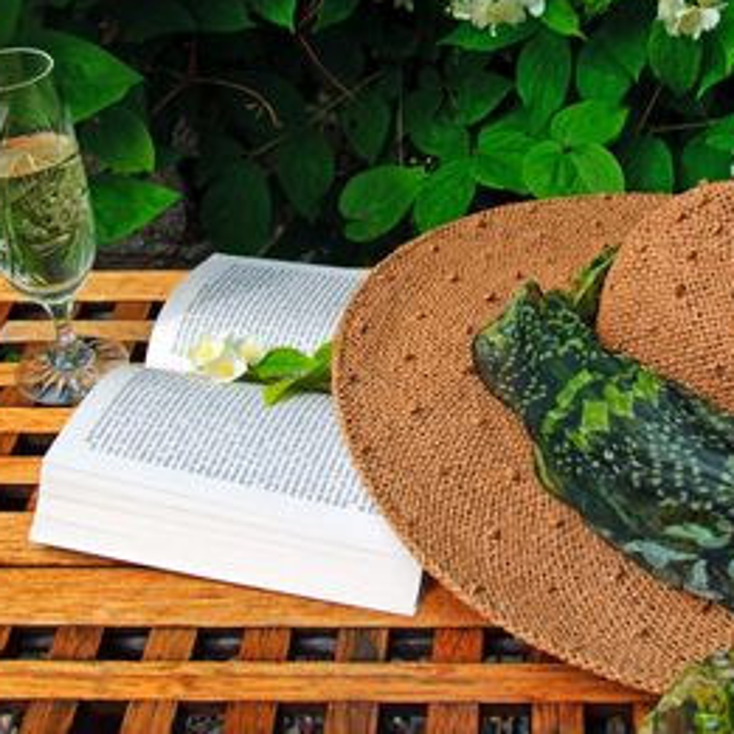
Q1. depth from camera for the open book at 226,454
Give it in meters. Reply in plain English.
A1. Its depth is about 1.26 m.

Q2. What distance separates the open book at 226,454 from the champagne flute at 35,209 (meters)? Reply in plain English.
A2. Best guess: 0.19 m.

